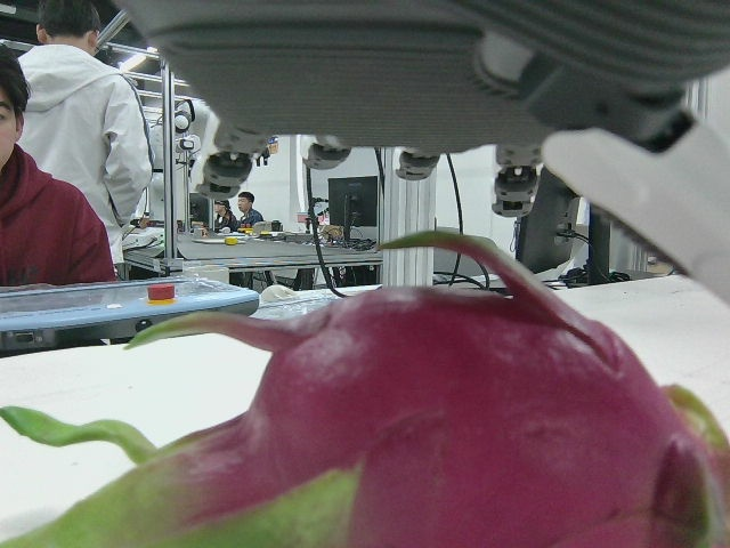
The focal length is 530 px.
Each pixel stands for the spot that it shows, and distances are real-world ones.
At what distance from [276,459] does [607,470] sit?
72mm

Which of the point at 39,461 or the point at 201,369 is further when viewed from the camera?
the point at 201,369

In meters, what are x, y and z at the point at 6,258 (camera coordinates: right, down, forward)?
(-0.756, -0.028, 1.103)

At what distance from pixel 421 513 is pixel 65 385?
13.29 inches

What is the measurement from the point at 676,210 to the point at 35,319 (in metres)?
0.57

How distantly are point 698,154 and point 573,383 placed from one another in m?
0.06

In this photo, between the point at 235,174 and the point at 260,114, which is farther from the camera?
the point at 235,174

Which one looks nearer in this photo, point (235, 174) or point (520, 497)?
point (520, 497)

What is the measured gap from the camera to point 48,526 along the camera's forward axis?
14.1 cm

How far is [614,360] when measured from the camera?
0.12m

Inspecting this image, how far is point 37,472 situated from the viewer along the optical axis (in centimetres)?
24.1

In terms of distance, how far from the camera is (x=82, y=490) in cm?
22.8

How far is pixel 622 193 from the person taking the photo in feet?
0.29

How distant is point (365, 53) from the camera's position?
3.27 inches

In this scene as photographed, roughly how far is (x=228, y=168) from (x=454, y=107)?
102 millimetres

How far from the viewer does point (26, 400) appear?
33.0 cm

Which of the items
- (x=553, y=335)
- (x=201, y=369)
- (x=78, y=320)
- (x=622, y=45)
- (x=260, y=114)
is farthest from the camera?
(x=78, y=320)

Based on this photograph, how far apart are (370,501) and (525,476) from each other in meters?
0.03

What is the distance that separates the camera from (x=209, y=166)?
179mm

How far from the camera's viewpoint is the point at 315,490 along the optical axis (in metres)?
0.10

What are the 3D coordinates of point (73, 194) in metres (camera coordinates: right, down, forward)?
(-0.670, -0.176, 1.203)

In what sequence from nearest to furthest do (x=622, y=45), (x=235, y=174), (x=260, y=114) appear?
(x=622, y=45), (x=260, y=114), (x=235, y=174)

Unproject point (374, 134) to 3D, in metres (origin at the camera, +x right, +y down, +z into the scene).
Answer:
(0.002, -0.029, 0.110)
